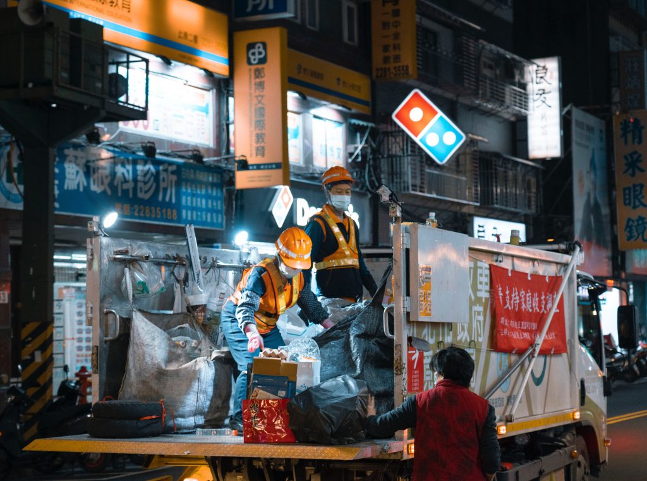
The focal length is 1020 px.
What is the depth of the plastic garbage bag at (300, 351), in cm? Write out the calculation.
Endpoints: (280, 350), (318, 348)
Real size ≈ 28.0 cm
Size in the image = √((318 − 280)² + (350 − 348)²) = 38 px
Distance = focal length × real size / size in the image = 1020 × 28.0 / 38 = 751.6 cm
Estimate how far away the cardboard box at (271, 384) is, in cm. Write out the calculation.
Endpoints: (248, 385), (295, 387)
Real size ≈ 31.7 cm
Size in the image = √((295 − 248)² + (387 − 385)²) = 47 px
Distance = focal length × real size / size in the image = 1020 × 31.7 / 47 = 688.0 cm
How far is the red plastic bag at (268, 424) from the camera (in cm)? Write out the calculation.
Endpoints: (242, 433), (293, 433)
Real size ≈ 34.3 cm
Size in the image = 293 − 242 = 51 px
Distance = focal length × real size / size in the image = 1020 × 34.3 / 51 = 686.0 cm
